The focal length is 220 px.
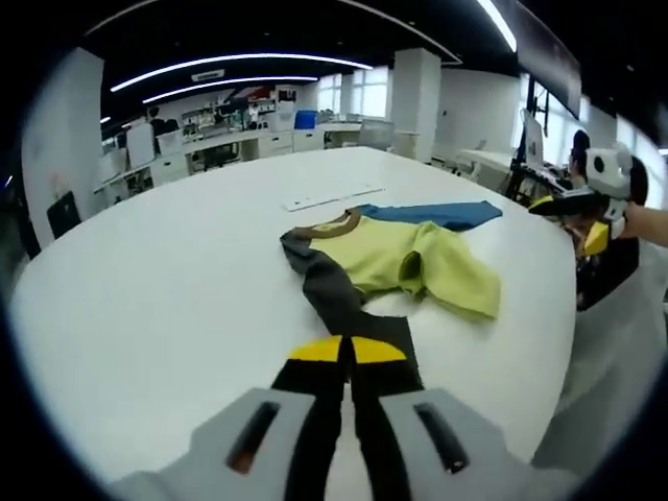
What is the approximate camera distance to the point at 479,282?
23.3 centimetres

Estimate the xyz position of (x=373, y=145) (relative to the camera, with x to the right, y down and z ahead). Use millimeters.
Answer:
(358, -1242, 2529)

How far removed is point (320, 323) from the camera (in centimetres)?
24.0

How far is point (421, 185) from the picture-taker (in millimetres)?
666

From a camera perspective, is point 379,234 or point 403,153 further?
point 403,153

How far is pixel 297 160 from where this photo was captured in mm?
885

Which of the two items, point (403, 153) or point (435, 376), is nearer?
point (435, 376)

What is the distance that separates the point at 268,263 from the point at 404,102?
467.8cm

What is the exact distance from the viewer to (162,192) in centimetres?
62.3

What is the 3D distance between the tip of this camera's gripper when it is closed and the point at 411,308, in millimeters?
165

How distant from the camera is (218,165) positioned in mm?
2617

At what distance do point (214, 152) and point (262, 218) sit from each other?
2917 millimetres

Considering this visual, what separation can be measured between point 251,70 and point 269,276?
6835 mm

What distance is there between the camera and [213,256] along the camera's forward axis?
328 millimetres

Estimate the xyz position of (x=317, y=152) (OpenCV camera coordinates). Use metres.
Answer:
(-0.131, -0.456, 1.015)

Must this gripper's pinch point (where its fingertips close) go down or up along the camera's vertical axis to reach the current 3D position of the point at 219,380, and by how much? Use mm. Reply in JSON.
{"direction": "down", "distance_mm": 86}

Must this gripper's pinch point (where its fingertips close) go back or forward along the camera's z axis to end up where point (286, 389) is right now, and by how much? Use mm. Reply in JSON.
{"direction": "back", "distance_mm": 60}

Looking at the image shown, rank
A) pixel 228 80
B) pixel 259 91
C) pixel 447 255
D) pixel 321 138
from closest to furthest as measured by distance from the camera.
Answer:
pixel 447 255 < pixel 321 138 < pixel 228 80 < pixel 259 91

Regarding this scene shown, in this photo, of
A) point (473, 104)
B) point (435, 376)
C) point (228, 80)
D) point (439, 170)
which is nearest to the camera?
point (435, 376)

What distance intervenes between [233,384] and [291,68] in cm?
737.9

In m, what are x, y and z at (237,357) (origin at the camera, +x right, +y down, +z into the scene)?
(-0.113, 0.119, 0.192)

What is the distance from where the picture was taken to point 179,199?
0.54 meters

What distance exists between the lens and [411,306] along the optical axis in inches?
10.41

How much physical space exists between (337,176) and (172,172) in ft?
6.08

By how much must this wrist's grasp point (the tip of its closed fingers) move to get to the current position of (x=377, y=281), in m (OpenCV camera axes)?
(0.044, -0.006, 0.148)

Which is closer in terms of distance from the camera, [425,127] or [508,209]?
[508,209]

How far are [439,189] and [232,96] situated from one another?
692.2 centimetres
